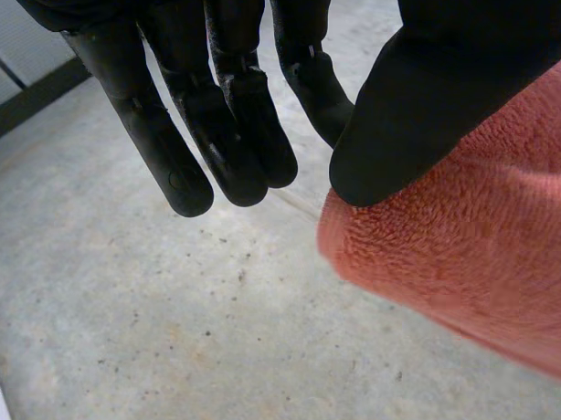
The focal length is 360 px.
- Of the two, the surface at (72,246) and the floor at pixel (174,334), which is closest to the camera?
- the floor at pixel (174,334)
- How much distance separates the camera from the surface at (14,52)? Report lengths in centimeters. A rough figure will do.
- 106 cm
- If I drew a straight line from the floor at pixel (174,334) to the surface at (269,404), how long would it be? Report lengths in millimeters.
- 193 mm
